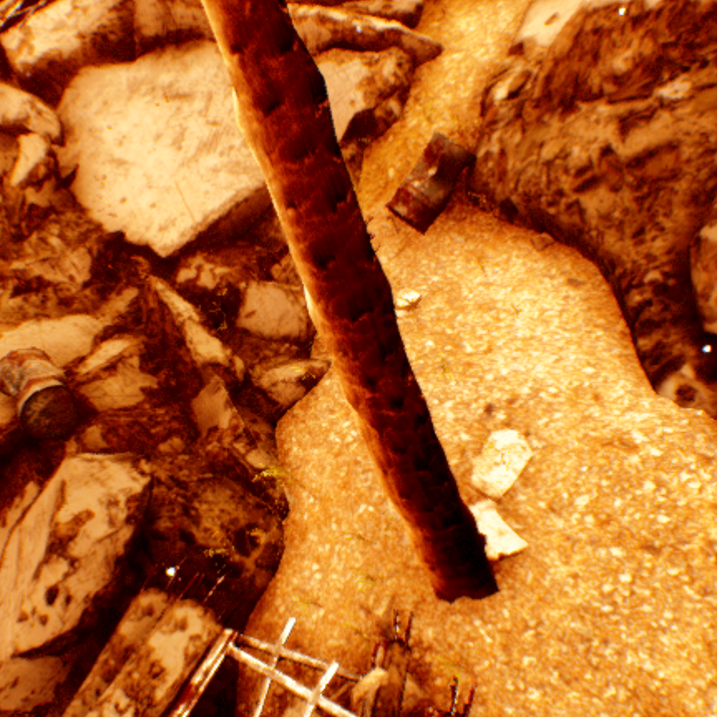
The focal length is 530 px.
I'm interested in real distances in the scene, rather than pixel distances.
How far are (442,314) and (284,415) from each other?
183 cm

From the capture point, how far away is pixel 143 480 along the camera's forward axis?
12.0 ft

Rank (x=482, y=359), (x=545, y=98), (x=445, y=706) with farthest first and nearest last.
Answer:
1. (x=545, y=98)
2. (x=482, y=359)
3. (x=445, y=706)

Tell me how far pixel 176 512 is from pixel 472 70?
20.3 feet

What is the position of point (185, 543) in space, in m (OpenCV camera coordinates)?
(-1.37, 1.46, 3.96)

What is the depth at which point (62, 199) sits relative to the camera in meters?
6.73

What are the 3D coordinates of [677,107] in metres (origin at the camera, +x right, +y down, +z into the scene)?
(2.46, -1.94, 4.59)

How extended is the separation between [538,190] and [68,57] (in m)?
7.12

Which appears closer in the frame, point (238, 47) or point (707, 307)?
point (238, 47)

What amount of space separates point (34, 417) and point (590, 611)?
4.45 meters

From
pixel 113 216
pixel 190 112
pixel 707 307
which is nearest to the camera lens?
pixel 707 307

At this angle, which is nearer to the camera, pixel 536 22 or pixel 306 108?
pixel 306 108

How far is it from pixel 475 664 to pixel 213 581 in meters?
2.01

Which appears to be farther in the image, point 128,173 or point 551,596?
point 128,173

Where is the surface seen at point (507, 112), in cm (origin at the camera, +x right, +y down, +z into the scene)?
(148, -249, 582)

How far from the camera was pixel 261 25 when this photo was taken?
6.03 ft

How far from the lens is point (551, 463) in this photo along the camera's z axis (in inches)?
149

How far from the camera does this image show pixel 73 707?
9.34 feet

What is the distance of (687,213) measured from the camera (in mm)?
4274

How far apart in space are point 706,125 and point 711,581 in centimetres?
334

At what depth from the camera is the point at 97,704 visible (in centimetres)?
268

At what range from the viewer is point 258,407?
5285mm

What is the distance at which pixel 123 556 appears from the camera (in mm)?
3514
